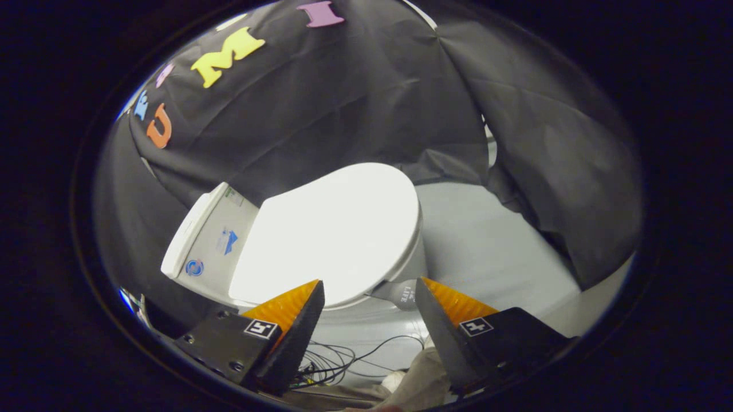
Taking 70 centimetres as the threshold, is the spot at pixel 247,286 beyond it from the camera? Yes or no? no
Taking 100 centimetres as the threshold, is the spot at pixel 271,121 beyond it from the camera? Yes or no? no
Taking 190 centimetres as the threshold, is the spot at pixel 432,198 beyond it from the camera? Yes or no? no
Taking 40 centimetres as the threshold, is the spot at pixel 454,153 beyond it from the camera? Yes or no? yes
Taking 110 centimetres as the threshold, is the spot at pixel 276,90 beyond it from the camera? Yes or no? no
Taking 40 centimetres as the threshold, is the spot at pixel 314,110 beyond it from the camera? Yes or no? yes
